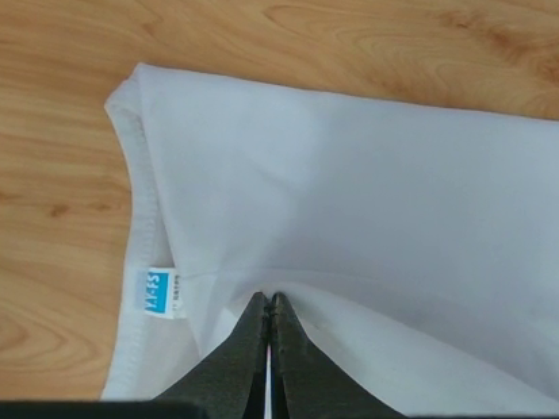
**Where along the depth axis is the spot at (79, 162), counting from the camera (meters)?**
0.259 meters

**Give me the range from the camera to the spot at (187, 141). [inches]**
9.7 inches

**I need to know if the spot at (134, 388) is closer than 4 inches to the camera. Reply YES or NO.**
NO

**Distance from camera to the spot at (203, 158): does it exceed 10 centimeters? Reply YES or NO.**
YES

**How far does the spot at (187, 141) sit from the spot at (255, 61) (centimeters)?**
5.2 centimeters

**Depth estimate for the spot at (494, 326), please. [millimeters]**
249 millimeters

